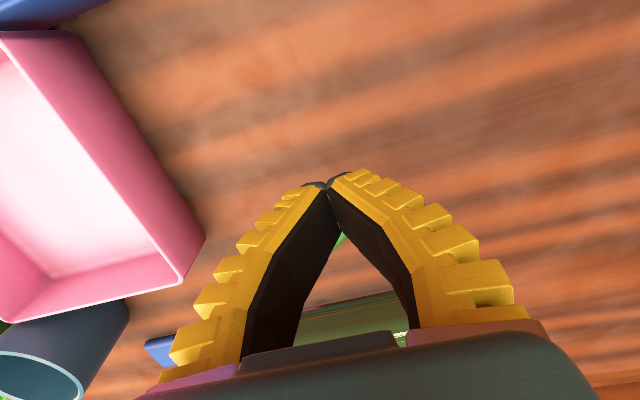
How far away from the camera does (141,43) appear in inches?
6.81

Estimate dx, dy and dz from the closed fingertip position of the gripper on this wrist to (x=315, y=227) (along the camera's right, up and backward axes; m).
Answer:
(-0.009, -0.008, 0.019)

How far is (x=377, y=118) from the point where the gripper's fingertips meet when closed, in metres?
0.082

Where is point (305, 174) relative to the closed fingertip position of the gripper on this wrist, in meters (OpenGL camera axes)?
(-0.017, 0.021, -0.074)

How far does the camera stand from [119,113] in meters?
0.184

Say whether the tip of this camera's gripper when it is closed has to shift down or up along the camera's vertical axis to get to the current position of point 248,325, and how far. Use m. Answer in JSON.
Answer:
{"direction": "down", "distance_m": 0.030}

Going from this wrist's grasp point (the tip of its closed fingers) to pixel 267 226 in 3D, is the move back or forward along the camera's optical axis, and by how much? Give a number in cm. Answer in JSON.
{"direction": "back", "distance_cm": 2.6}

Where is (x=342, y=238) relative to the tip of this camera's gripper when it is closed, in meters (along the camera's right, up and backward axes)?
(0.011, -0.027, -0.089)

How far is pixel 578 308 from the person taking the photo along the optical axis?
281mm

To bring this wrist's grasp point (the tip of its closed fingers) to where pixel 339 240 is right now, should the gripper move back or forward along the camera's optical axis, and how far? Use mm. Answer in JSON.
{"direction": "forward", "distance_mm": 89}

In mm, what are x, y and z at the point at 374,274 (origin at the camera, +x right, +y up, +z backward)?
(48, -66, -263)

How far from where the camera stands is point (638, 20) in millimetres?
162

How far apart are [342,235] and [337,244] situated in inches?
0.39

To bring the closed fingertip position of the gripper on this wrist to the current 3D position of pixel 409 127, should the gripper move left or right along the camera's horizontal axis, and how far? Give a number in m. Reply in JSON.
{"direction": "right", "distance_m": 0.052}

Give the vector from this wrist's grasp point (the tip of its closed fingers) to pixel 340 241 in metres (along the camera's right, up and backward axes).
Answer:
(0.009, -0.029, -0.090)

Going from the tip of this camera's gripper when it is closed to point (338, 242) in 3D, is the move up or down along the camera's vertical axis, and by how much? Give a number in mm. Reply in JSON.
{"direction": "down", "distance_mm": 30}

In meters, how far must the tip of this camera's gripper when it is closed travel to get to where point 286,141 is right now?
0.081

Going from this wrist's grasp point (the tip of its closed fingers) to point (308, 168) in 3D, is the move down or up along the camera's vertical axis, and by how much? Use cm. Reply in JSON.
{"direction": "up", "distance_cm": 2.5}
